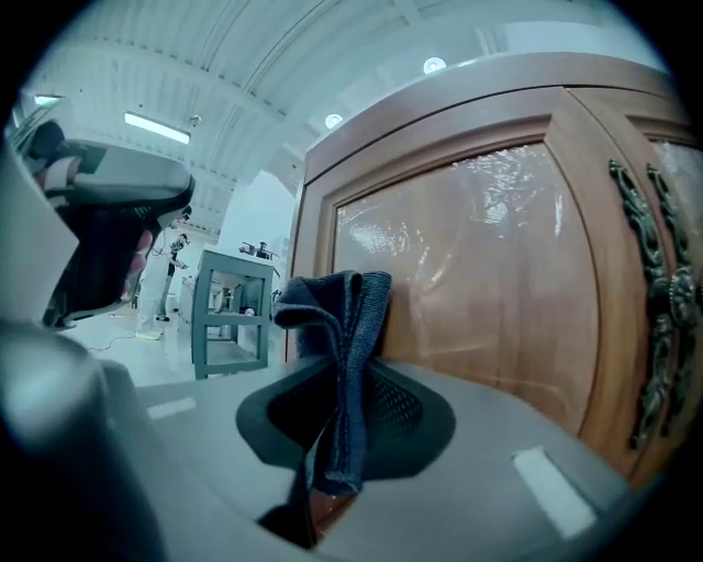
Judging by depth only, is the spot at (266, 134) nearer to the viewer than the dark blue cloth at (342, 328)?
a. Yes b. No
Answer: b
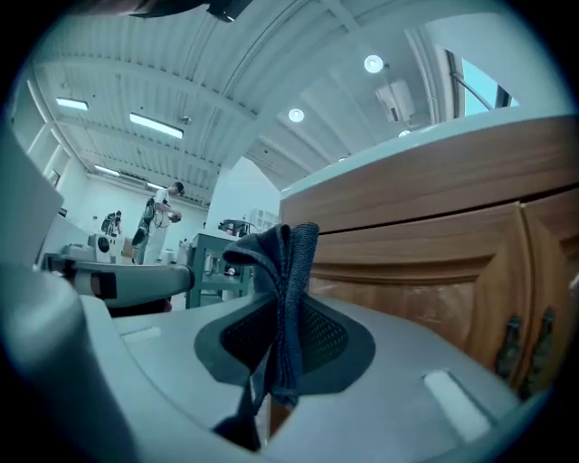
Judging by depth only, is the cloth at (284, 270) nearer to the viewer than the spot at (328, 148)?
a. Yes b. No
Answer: a
